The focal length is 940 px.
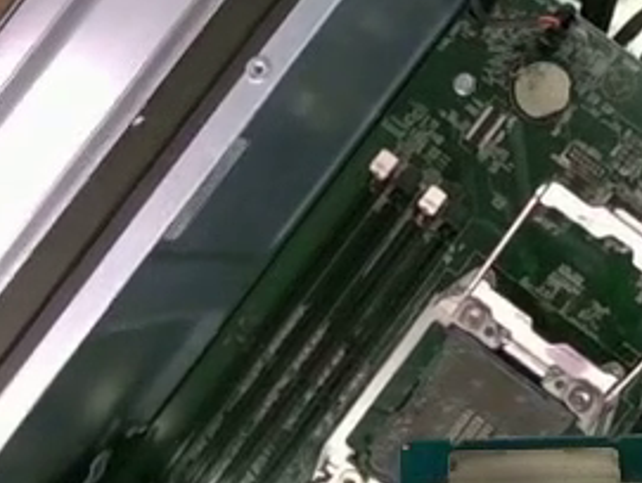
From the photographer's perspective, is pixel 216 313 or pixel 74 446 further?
pixel 216 313

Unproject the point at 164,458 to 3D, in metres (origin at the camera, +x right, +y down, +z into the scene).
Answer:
(-0.052, 0.075, 0.343)

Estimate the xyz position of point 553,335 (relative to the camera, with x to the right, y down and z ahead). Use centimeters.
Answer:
(8.0, 3.3, 32.0)

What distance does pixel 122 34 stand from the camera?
14.77 inches

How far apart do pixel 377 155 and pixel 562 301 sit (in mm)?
83

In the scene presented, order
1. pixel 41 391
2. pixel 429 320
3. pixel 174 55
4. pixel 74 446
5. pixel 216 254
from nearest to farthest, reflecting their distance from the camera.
pixel 41 391, pixel 216 254, pixel 74 446, pixel 429 320, pixel 174 55

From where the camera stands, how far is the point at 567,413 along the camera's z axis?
315mm

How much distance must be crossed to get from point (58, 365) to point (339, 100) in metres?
0.122

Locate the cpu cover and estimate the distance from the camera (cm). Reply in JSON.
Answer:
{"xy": [628, 240], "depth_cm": 31.7}

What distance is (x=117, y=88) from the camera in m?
0.375

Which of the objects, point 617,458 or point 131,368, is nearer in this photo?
point 617,458

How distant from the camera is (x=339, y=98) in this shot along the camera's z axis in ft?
0.921

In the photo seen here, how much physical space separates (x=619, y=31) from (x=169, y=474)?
0.225 m

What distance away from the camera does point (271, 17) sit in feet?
0.615

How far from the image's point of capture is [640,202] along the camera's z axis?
0.317 metres

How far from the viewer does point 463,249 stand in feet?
1.073

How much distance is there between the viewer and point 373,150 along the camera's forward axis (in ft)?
1.093

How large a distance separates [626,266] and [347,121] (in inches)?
4.29
